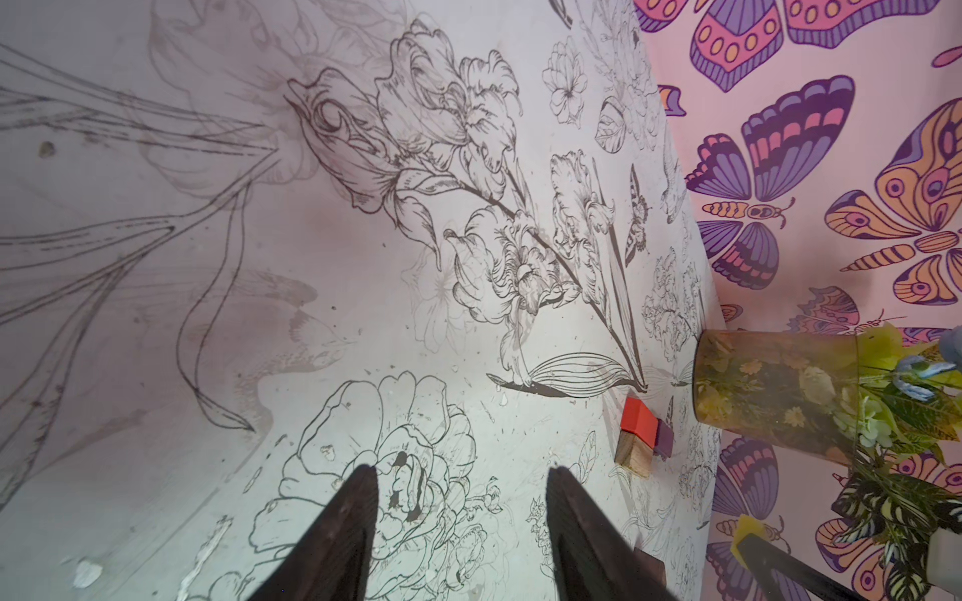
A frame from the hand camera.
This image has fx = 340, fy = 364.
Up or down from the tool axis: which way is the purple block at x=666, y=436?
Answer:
down
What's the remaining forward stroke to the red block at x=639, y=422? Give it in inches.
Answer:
~7.1in
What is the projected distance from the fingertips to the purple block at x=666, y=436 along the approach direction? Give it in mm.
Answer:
~217mm
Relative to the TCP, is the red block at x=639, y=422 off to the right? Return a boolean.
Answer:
true
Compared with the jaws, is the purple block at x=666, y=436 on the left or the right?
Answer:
right
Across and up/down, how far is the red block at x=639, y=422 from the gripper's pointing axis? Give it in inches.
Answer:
right: 6.8in and down: 6.5in
